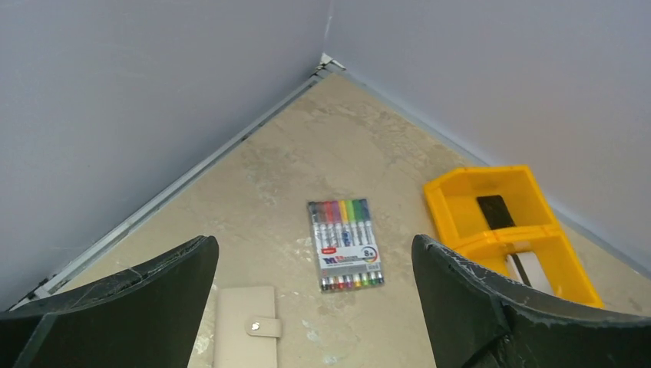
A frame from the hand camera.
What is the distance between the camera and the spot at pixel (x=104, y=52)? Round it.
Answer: Roughly 13 in.
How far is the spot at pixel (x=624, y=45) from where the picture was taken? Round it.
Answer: Roughly 17 in.
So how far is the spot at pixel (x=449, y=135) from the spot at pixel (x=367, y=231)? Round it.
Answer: Roughly 12 in.
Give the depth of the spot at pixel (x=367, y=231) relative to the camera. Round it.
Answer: Roughly 21 in.
